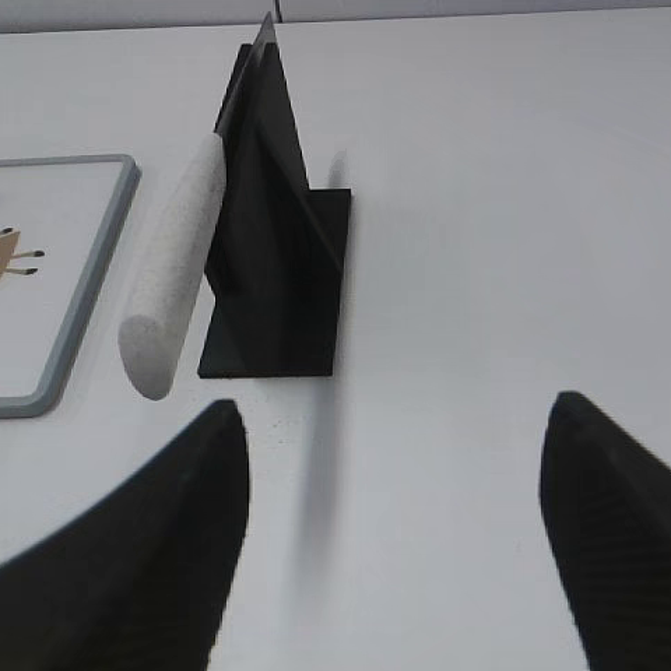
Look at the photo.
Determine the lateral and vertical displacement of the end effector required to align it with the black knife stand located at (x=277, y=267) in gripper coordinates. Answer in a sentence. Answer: Go 2.5 inches left and 2.7 inches down.
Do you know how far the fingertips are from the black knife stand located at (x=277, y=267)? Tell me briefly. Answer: Close to 11.3 inches.
